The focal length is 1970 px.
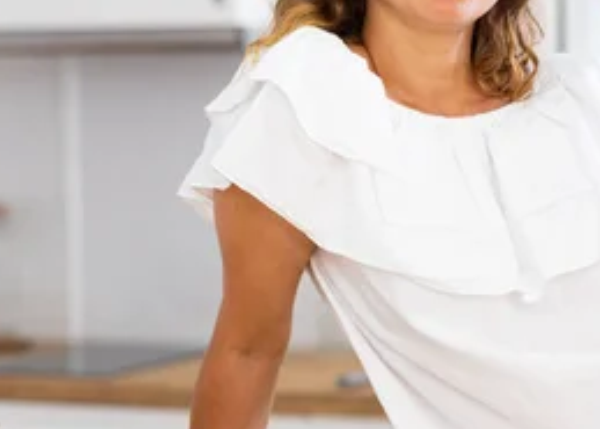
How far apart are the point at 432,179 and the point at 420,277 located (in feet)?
0.37

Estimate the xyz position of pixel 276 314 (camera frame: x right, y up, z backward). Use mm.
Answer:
(-25, -106, -2099)

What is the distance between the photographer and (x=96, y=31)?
3.74 metres

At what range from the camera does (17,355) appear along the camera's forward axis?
3.95 meters

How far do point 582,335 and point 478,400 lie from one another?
0.42ft

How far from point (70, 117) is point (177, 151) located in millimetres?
248

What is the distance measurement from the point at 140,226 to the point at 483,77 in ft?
6.53

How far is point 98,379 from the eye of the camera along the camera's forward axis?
11.4ft

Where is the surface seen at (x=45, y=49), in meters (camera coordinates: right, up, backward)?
(-0.50, 0.32, -3.90)

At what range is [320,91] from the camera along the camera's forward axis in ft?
6.67

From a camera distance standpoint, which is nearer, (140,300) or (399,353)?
(399,353)

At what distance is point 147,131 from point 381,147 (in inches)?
81.2

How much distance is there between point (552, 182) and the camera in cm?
206

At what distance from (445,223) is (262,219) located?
0.19 meters

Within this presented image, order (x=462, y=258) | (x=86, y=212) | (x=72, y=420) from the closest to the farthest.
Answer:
(x=462, y=258) → (x=72, y=420) → (x=86, y=212)

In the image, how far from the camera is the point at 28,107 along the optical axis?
4.18 m

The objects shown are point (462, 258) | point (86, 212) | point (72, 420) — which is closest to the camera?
point (462, 258)

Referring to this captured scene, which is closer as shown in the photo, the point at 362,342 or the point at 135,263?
the point at 362,342

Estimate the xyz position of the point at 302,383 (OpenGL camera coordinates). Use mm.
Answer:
(4, -293, -3419)

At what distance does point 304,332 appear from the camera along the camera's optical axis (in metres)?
3.93

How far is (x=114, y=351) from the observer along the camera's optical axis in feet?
12.9

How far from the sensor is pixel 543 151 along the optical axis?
209 centimetres

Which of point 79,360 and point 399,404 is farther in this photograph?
point 79,360
